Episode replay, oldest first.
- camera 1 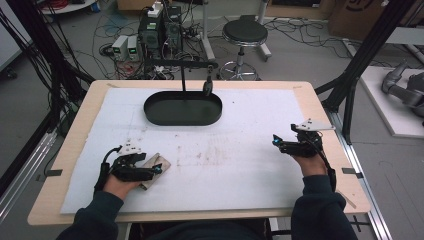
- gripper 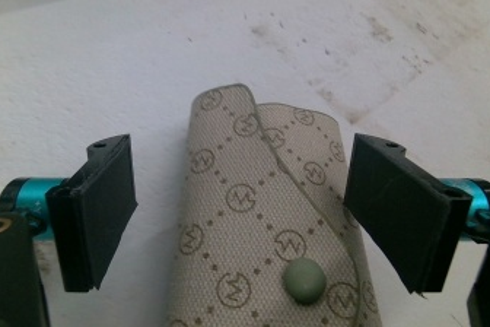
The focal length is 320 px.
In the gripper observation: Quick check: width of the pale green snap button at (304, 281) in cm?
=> Around 1.3 centimetres across.
